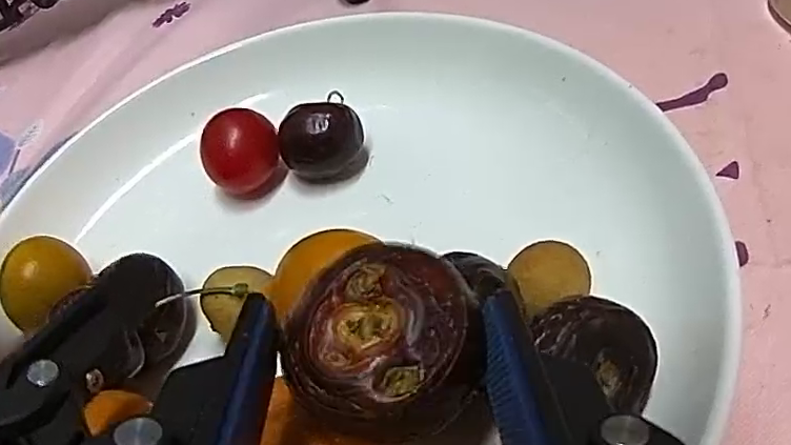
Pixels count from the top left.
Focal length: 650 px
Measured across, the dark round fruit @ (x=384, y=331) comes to 3.7 cm.
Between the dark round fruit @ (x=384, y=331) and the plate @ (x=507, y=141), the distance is 12.7 cm.
